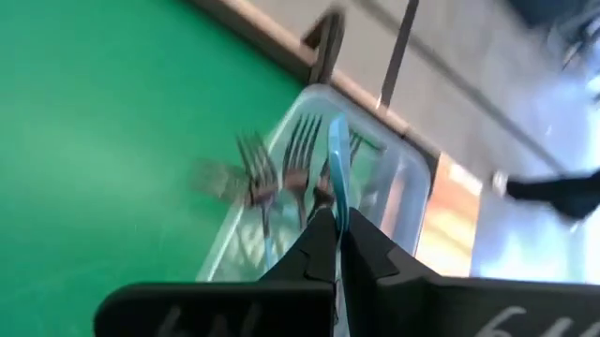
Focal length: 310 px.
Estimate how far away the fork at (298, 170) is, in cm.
26.2
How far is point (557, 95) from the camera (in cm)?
261.3
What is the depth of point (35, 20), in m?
0.22
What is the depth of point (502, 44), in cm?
230.5
